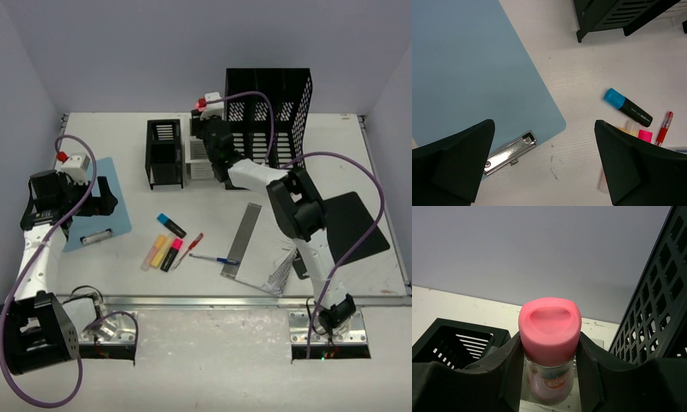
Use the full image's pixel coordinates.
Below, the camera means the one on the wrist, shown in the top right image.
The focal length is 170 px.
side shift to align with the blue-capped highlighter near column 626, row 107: right 14.3 centimetres
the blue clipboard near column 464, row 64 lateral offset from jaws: left 13.3 centimetres
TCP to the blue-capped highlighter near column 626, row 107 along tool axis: 10.4 centimetres
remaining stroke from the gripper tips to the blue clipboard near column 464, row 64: 13.9 centimetres
